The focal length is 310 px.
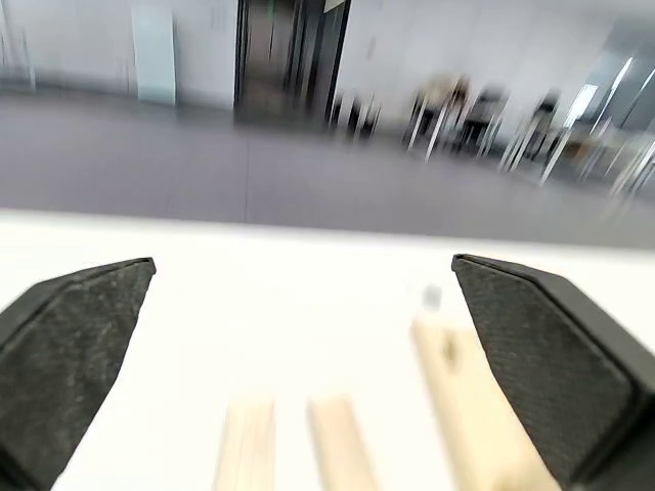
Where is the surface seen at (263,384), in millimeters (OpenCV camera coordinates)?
(-42, 85, 211)

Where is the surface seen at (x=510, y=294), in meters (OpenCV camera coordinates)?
(0.042, 0.008, 0.071)

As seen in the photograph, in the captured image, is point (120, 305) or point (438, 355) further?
point (438, 355)

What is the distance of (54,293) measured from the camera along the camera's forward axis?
2.41 inches

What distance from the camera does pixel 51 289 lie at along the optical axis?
6.2 cm

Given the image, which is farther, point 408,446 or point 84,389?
point 408,446

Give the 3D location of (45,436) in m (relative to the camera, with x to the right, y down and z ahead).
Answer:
(-0.052, 0.033, 0.057)

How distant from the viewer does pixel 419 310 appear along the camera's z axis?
0.981ft

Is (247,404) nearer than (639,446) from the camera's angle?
No

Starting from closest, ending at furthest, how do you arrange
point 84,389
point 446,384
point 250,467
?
point 84,389 < point 250,467 < point 446,384

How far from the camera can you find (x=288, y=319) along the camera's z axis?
0.264 meters

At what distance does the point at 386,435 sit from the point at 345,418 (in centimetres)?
2.7

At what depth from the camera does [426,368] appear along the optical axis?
0.804 feet

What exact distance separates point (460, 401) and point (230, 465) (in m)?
0.160

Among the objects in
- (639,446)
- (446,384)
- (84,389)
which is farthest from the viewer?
(446,384)

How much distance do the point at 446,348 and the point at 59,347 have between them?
0.866 feet

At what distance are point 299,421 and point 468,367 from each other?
0.145m

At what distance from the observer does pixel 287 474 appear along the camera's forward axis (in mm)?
170

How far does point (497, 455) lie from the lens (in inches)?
7.91

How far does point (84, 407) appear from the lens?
0.068 m

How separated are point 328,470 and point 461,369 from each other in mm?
134

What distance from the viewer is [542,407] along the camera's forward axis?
61mm

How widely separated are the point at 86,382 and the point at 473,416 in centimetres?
23.2
